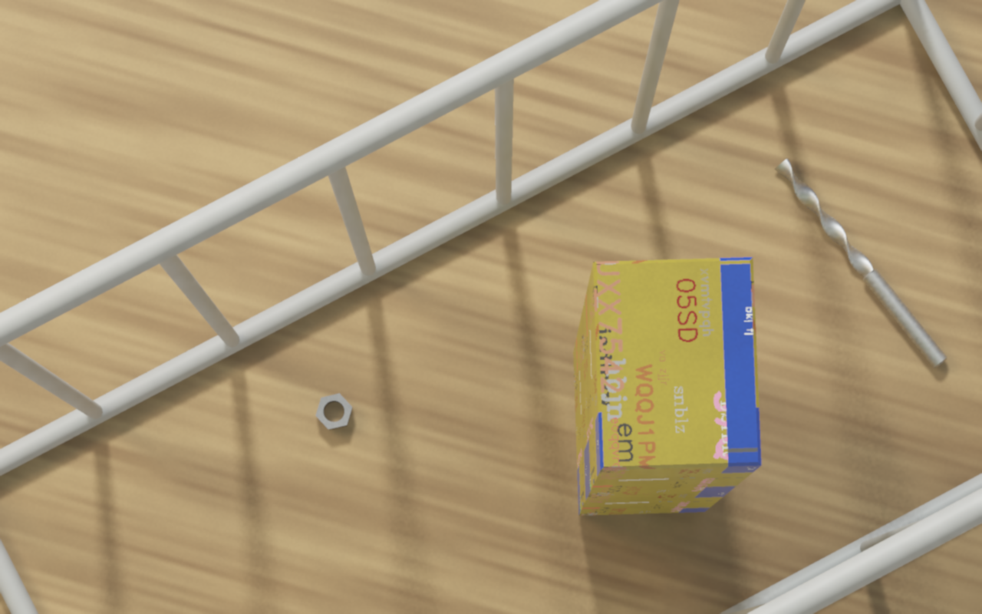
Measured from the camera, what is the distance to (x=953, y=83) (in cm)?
90.3

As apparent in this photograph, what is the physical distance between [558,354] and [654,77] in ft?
0.378

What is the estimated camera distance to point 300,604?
893mm

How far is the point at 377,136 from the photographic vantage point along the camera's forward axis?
0.703m

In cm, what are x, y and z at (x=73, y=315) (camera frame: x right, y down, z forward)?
(-12.4, 0.3, 90.3)

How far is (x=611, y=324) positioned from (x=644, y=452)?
0.100 ft

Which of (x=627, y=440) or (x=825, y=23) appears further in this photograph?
(x=825, y=23)

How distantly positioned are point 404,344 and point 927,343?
0.507 feet

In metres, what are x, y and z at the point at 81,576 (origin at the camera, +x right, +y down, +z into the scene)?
(-0.120, 0.079, 0.894)

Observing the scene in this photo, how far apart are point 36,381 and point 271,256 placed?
0.141 meters

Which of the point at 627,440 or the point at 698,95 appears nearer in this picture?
the point at 627,440

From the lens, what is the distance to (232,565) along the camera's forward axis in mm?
894

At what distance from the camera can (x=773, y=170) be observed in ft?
2.978

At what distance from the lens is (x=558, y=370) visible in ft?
2.955

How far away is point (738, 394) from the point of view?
0.701m

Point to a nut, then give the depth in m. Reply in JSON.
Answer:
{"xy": [327, 401], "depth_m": 0.895}

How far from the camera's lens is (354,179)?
2.978 feet
